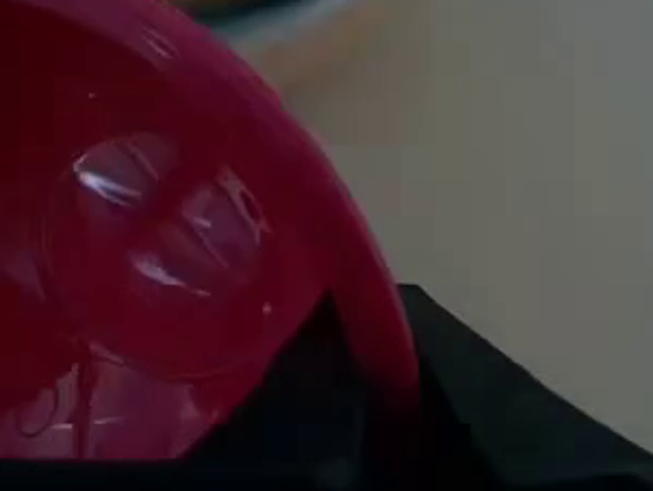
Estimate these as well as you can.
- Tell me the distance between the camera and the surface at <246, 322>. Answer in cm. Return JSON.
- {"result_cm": 11.6}
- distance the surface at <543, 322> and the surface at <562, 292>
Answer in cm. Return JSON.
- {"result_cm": 1.2}
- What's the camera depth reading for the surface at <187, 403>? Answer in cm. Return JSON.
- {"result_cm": 12.2}
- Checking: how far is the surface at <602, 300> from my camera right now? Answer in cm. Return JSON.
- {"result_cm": 22.2}
